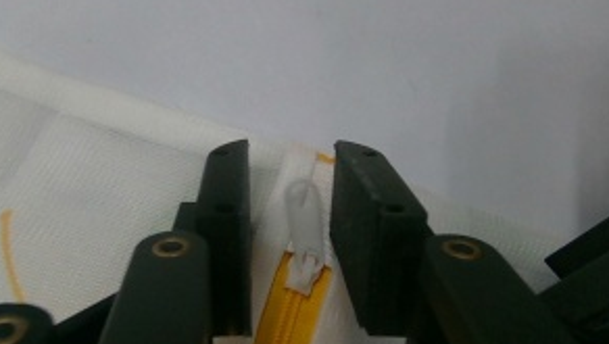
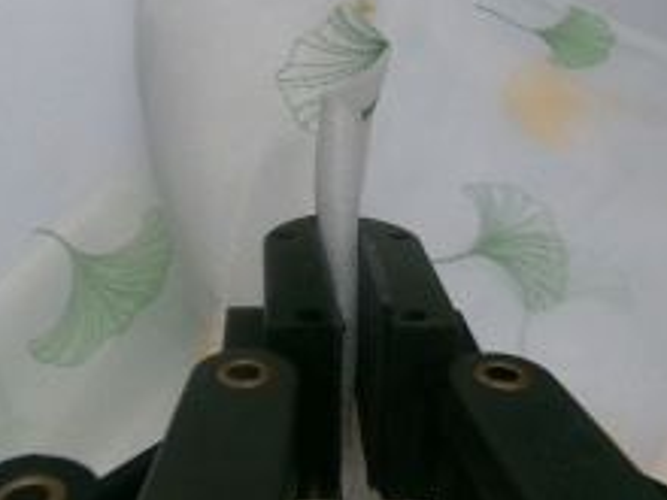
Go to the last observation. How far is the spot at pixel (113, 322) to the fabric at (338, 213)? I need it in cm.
about 11.6cm
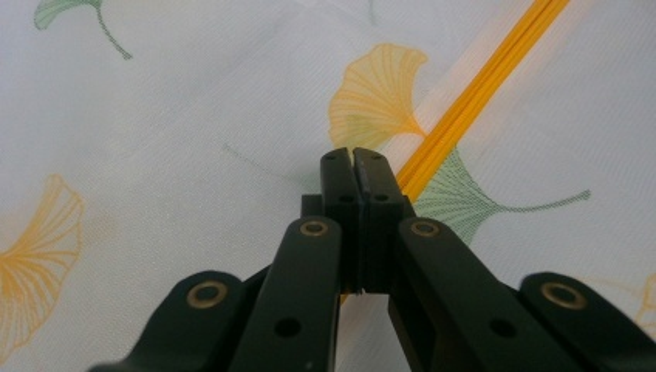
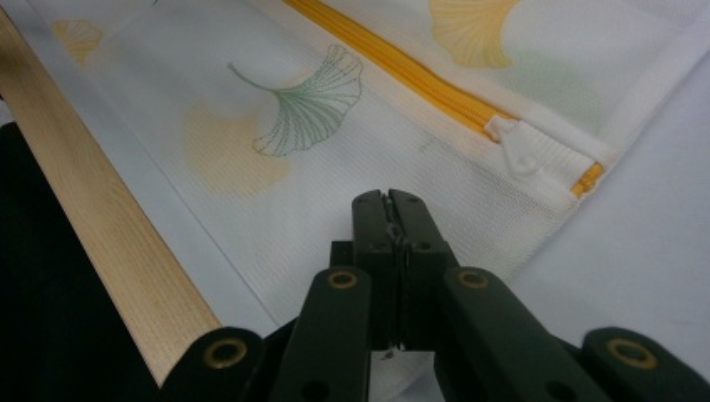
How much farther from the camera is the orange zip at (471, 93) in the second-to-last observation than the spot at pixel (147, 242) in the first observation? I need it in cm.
5.2cm
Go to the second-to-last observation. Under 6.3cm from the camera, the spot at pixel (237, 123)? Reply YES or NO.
NO
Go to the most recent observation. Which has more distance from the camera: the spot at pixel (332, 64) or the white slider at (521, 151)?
the spot at pixel (332, 64)
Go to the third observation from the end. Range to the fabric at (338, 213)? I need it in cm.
about 10.5cm
